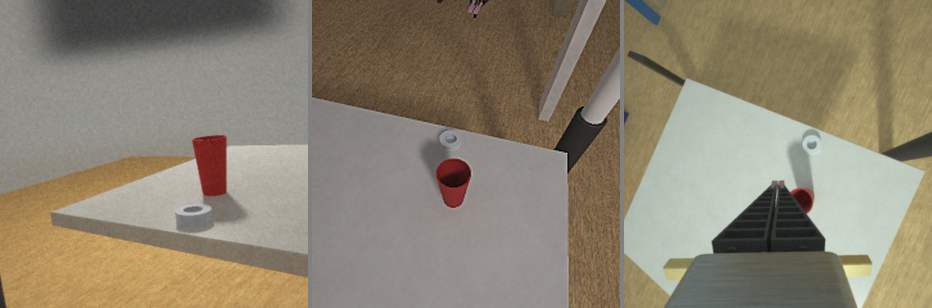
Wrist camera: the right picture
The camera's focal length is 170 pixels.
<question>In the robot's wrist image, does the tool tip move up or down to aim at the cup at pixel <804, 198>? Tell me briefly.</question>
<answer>Down from the camera's view.</answer>
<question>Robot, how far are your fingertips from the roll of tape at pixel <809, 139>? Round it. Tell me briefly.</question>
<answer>0.38 m away.</answer>
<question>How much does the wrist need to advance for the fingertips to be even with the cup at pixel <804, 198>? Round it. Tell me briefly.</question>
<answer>About 0.32 m, forward only.</answer>
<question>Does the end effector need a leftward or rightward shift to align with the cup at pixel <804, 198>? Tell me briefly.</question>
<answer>Right, as far as I can tell.</answer>
